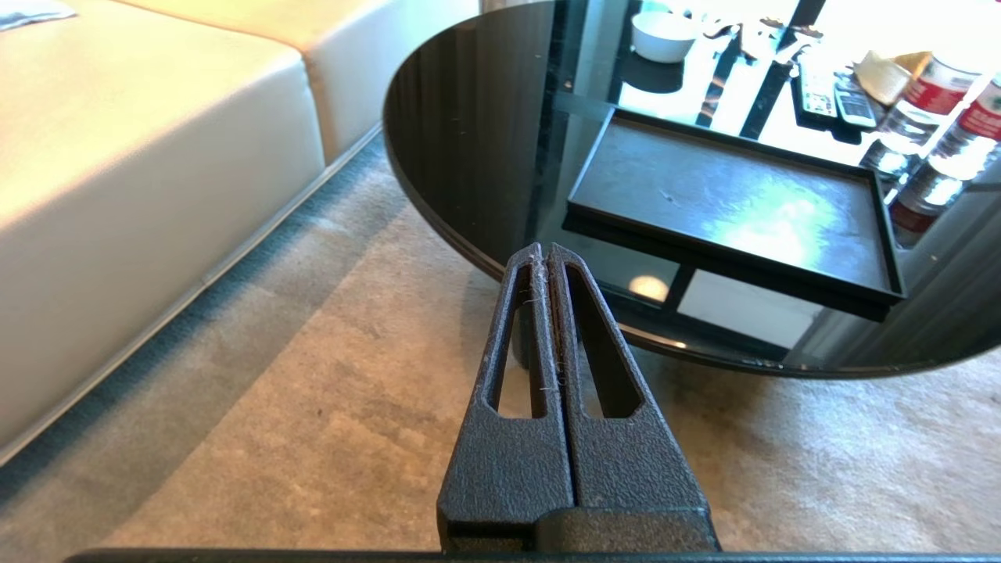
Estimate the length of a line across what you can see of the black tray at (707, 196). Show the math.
Actual size ≈ 36.0 cm
Opposite edges: (586, 161), (894, 252)
Apparent size = √((894 − 586)² + (252 − 161)²) = 321 px
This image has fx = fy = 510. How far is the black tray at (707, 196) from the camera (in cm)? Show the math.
Distance from the camera = focal length × actual size / apparent size = 510 × 36.0 / 321 = 57.2 cm
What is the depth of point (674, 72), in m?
0.88
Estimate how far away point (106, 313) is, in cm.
72.3
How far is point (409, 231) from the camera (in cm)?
120.3
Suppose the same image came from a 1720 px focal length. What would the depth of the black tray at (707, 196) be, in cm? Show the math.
Distance from the camera = focal length × actual size / apparent size = 1720 × 36.0 / 321 = 192.9 cm
